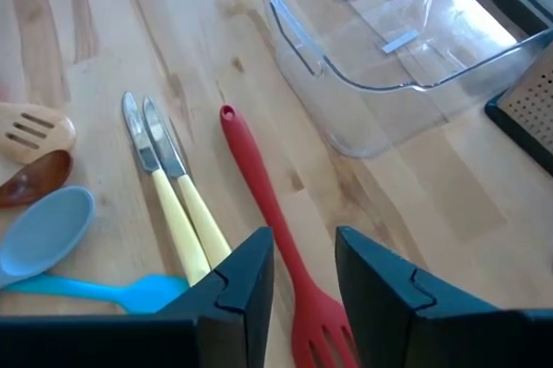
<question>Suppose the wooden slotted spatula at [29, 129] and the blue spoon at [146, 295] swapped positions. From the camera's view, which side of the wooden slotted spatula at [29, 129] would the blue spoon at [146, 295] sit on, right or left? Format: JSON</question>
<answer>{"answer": "left"}</answer>
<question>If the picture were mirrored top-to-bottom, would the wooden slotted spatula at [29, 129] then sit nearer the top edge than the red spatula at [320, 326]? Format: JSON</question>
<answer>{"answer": "no"}</answer>
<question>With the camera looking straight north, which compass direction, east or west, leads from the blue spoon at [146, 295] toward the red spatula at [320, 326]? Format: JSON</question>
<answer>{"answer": "east"}</answer>
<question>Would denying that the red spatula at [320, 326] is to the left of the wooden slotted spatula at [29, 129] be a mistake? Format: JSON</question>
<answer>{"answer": "no"}</answer>
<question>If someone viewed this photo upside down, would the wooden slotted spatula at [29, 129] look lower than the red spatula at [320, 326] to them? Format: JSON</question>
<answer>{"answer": "yes"}</answer>
